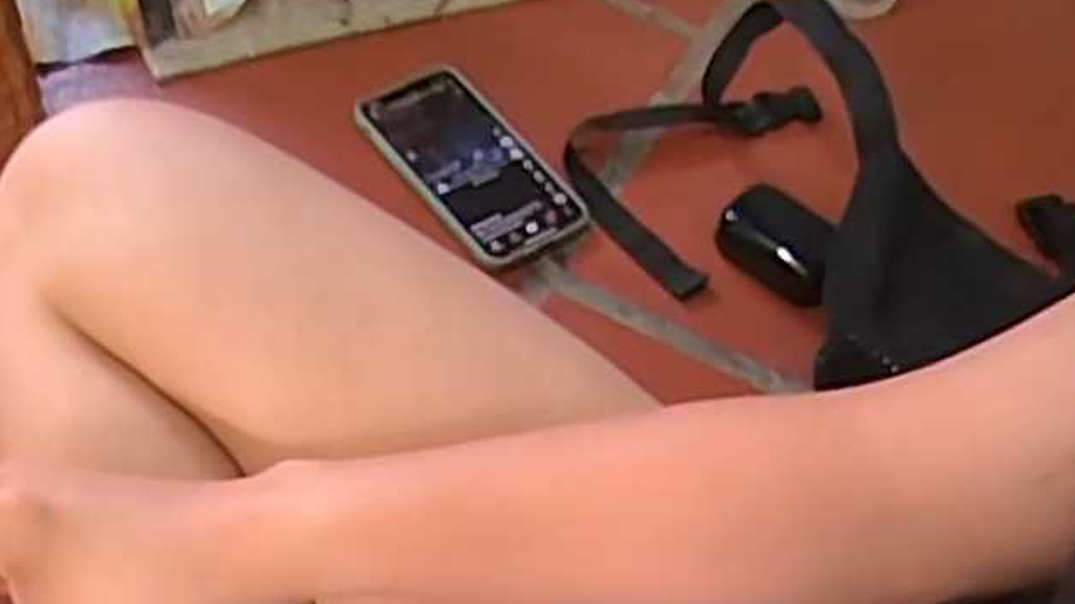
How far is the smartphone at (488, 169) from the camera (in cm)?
70.9
